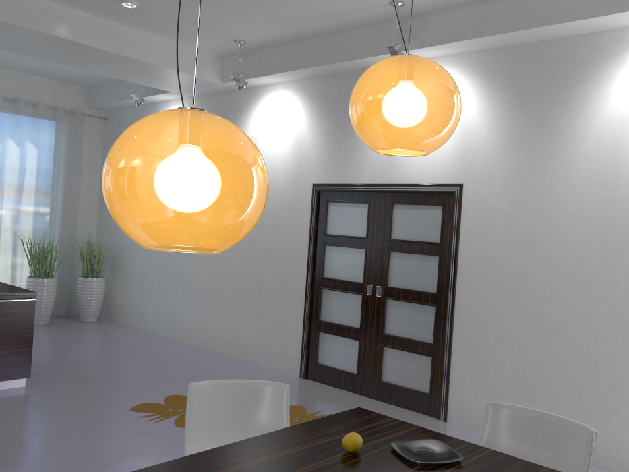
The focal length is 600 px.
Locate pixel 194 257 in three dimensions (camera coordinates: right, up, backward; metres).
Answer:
(-1.54, -0.27, -7.68)

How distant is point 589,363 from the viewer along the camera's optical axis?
441 cm

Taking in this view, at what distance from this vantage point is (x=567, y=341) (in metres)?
4.51

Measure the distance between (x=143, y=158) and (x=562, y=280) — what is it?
161 inches

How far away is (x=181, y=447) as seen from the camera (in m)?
4.20

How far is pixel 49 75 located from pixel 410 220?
232 inches

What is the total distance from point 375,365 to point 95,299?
15.7ft

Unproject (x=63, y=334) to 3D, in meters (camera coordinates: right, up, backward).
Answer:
(-3.24, -1.27, -7.73)

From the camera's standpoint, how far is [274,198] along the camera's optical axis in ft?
22.0

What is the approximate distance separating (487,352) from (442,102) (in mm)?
3609

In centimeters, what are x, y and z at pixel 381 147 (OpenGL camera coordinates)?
(21, 28, -187)

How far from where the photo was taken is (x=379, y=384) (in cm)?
568

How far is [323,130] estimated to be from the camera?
20.5ft

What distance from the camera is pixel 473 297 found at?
5.04 metres

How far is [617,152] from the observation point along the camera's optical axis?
432cm

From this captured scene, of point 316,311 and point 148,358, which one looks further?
point 148,358

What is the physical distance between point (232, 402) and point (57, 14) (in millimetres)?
4307

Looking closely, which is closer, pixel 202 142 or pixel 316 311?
pixel 202 142

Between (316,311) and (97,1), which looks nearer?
(97,1)

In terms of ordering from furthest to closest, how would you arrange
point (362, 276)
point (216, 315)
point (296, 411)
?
1. point (216, 315)
2. point (362, 276)
3. point (296, 411)

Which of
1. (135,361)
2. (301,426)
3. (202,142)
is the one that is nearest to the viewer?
(202,142)

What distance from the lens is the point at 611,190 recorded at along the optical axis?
4339mm

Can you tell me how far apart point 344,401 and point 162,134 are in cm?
478
